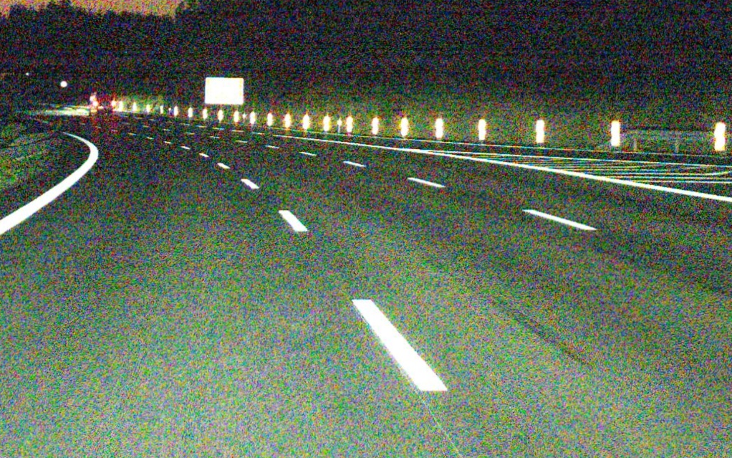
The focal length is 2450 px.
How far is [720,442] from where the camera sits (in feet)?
38.1

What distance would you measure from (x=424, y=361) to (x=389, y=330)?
80.7 inches

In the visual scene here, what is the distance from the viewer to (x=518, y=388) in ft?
44.6

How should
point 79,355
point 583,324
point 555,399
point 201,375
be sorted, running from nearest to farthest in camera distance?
point 555,399 < point 201,375 < point 79,355 < point 583,324

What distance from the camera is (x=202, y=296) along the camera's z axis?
19.7 metres

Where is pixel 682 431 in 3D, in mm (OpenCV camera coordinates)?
(1529, 971, 11988)

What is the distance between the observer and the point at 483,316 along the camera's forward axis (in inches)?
724

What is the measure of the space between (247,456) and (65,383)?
297 centimetres

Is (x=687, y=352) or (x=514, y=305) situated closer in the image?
(x=687, y=352)

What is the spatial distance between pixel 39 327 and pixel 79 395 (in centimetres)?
408

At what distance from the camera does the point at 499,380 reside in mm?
13978

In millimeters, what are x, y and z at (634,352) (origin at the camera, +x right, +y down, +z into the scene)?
(1705, 776, 15701)

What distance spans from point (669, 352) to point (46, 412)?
16.1 ft

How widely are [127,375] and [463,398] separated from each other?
6.83ft

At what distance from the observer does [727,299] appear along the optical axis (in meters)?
19.9

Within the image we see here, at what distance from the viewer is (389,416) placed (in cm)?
1233

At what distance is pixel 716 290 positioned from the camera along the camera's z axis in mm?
20957

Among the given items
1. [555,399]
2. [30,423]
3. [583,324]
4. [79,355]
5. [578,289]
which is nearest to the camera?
[30,423]

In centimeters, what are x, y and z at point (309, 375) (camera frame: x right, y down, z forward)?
(-33, 84, 1413)

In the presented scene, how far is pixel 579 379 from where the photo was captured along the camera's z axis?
46.3ft

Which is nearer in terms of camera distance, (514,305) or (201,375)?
(201,375)

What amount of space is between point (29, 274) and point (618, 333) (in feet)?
24.3

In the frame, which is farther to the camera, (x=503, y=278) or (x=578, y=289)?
(x=503, y=278)
